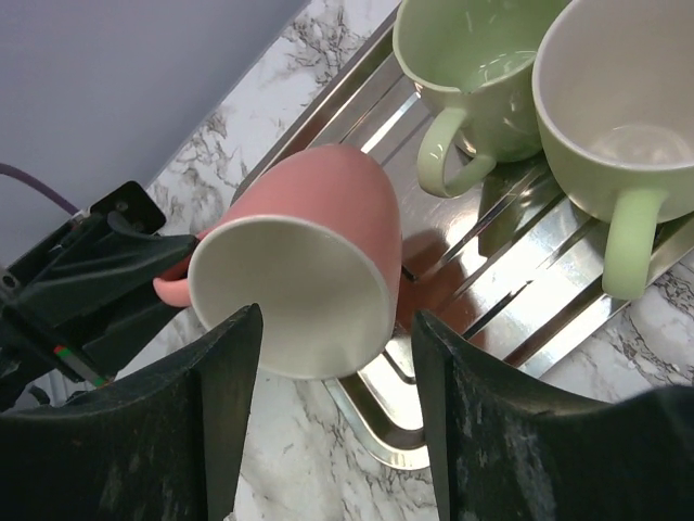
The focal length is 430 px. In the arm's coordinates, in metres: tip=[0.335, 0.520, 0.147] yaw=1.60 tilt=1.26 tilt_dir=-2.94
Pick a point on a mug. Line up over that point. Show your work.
Mug: pixel (307, 246)
Where the gripper would land: (362, 329)
Gap right in the picture: about -0.022 m
Gap up in the picture: about 0.037 m
Picture right, in the arm's axes = (cos(yaw), sin(yaw)) = (cos(1.60), sin(1.60)) = (-0.029, 1.000)
Picture up, in the arm's axes = (-sin(yaw), cos(yaw)) = (-1.000, -0.029)
Move = gap right * picture right + gap up * picture up = -0.022 * (-0.029, 1.000) + 0.037 * (-1.000, -0.029) = (-0.036, -0.023) m
Goal = tip + move = (0.335, 0.520) + (-0.036, -0.023) = (0.299, 0.497) m
Length of the move = sqrt((-0.036)^2 + (-0.023)^2) = 0.043 m
Already lined up (within 0.02 m)? 0.043 >= 0.02, so no
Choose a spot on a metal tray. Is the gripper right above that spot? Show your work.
Metal tray: pixel (502, 257)
Where the gripper would land: (362, 329)
Gap right in the picture: about 0.043 m
Gap up in the picture: about 0.055 m
Picture right, in the arm's axes = (cos(yaw), sin(yaw)) = (cos(1.60), sin(1.60)) = (-0.029, 1.000)
Picture up, in the arm's axes = (-sin(yaw), cos(yaw)) = (-1.000, -0.029)
Move = gap right * picture right + gap up * picture up = 0.043 * (-0.029, 1.000) + 0.055 * (-1.000, -0.029) = (-0.056, 0.041) m
Goal = tip + move = (0.335, 0.520) + (-0.056, 0.041) = (0.279, 0.561) m
Length of the move = sqrt((-0.056)^2 + 0.041^2) = 0.069 m
Lined up (within 0.02 m)? 0.069 >= 0.02, so no
